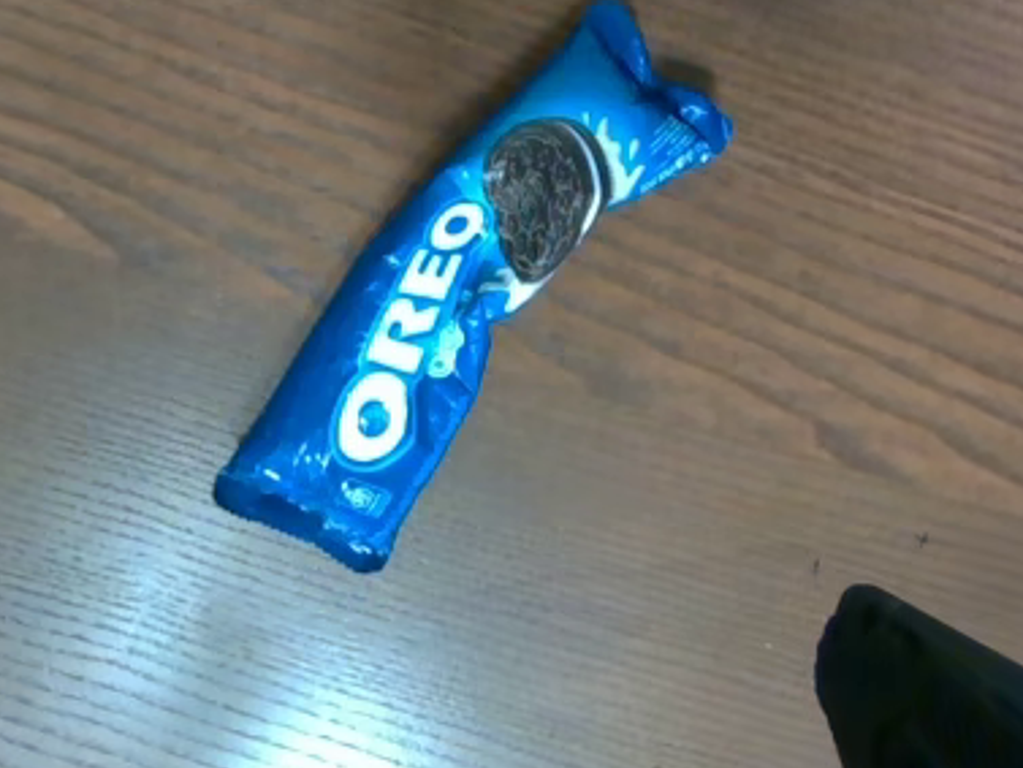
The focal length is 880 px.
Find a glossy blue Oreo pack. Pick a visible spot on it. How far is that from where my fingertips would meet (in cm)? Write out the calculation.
Where the fingertips would meet: at (389, 635), depth ≈ 9.5 cm
Glossy blue Oreo pack: at (459, 294), depth ≈ 26.6 cm
Forward = object depth − fingertip depth = 26.6 − 9.5 = 17.1 cm
Right of the fingertips ≈ 1.9 cm
Down from the fingertips ≈ -4.2 cm
Straight-line distance = √(forward² + right² + down²) = √(17.1² + 1.9² + (-4.2)²) = 17.7 cm
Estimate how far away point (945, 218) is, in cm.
29.6
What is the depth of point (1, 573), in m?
0.298
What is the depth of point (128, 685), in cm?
30.1
